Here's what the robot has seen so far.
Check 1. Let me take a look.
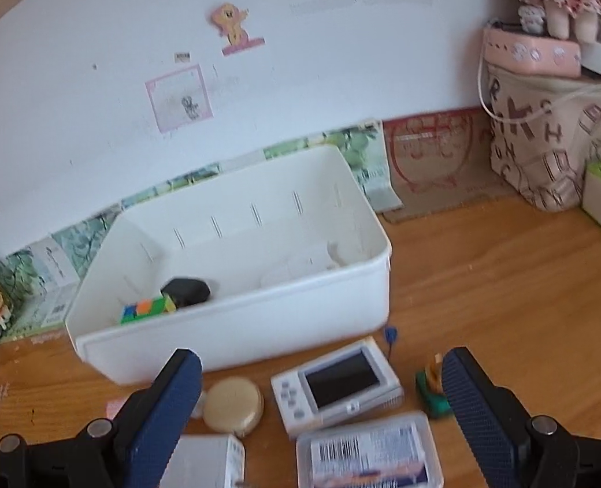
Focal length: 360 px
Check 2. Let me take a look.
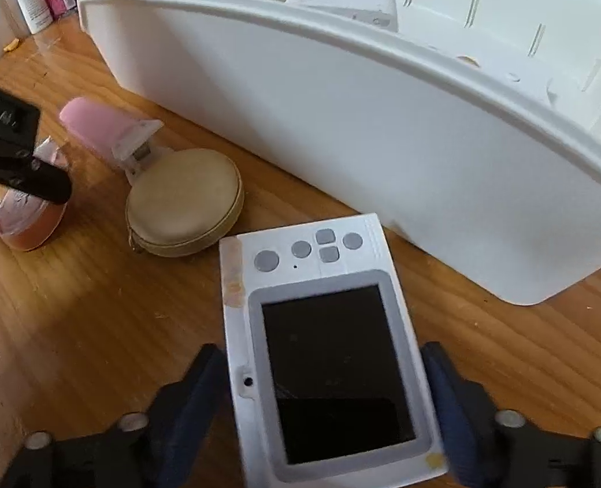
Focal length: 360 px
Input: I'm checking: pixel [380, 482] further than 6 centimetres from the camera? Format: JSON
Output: {"result": true}
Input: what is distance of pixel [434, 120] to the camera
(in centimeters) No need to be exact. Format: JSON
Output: {"result_cm": 8}
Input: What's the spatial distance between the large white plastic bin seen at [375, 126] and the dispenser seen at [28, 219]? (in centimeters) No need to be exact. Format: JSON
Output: {"result_cm": 17}
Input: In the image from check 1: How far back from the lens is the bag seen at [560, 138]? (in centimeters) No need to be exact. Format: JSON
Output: {"result_cm": 31}
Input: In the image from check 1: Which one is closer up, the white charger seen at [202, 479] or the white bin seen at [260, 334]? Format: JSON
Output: {"result": "white charger"}
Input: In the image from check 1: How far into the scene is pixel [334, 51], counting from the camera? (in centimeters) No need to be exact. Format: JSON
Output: {"result_cm": 38}
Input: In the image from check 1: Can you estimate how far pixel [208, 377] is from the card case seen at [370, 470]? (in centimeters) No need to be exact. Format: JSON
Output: {"result_cm": 18}
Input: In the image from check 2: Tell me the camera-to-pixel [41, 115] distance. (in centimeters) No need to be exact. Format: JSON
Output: {"result_cm": 22}
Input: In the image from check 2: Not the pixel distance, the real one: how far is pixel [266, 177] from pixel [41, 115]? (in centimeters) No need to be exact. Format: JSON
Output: {"result_cm": 22}
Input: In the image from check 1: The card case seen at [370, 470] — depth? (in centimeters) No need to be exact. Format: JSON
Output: {"result_cm": 18}
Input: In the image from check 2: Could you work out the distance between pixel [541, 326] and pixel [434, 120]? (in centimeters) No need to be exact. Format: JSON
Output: {"result_cm": 10}
